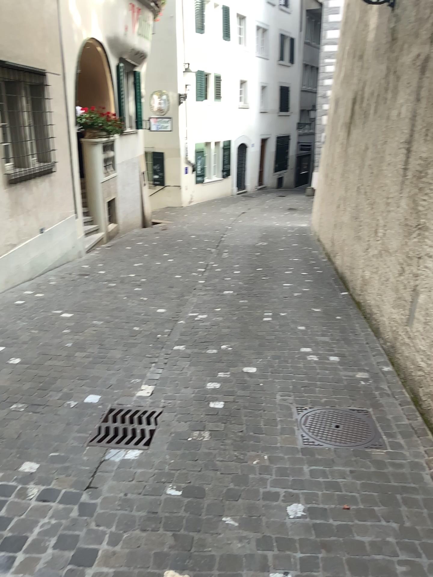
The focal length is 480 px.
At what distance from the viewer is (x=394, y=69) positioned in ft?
14.0

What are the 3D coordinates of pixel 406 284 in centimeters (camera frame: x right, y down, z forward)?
(140, 1, 354)

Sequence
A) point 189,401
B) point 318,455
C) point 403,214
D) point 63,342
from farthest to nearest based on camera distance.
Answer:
point 63,342, point 403,214, point 189,401, point 318,455

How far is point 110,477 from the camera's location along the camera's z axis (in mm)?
2488

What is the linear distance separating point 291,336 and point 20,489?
2.88m

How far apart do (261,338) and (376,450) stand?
1937mm

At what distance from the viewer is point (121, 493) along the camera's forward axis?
2363 millimetres

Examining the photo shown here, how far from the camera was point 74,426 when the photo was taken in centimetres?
299

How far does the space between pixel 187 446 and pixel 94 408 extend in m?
0.79

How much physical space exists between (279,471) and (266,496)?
0.23m

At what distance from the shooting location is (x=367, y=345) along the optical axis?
4348 millimetres

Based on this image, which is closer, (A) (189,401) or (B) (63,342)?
(A) (189,401)

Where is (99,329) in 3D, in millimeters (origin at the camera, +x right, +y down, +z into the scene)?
(-1156, 466, 4762)

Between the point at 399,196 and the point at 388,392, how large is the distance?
1.54m

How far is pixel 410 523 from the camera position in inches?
85.1

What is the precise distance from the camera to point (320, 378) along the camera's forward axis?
12.2ft

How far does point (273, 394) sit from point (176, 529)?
1486 mm

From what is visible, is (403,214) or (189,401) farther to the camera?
(403,214)

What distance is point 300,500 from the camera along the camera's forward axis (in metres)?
2.32

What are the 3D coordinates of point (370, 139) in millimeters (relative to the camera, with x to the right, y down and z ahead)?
(1573, -1453, 4891)

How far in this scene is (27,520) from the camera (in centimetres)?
216

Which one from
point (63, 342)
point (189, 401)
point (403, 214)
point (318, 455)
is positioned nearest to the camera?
point (318, 455)
